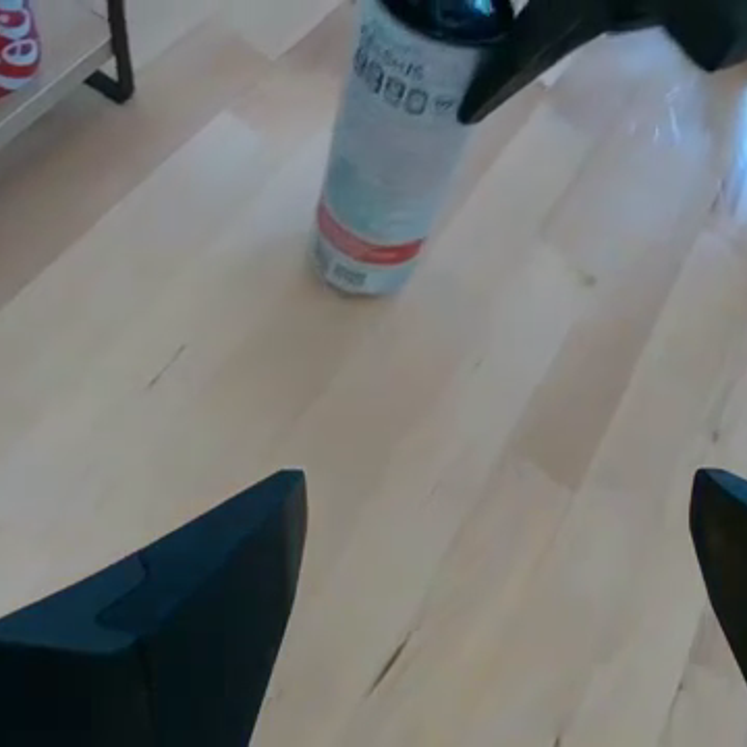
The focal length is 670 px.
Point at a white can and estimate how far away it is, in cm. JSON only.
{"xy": [403, 135], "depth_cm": 25.5}
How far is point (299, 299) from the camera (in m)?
0.35
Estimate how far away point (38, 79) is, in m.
0.29
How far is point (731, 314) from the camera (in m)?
0.45
